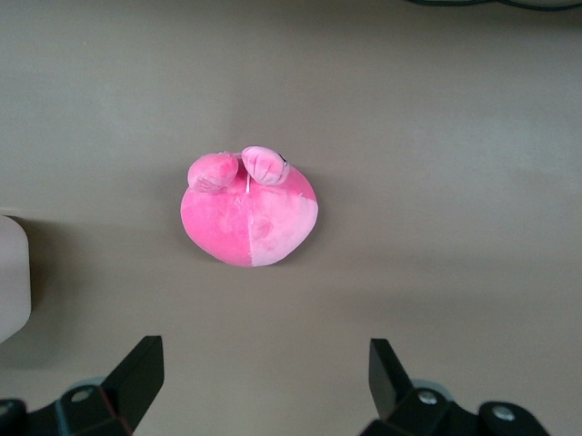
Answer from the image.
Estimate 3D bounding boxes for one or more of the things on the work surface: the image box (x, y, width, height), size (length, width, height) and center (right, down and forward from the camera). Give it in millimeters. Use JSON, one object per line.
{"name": "pink plush toy", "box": [181, 146, 137, 121], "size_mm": [159, 155, 176], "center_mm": [-53, -11, 476]}

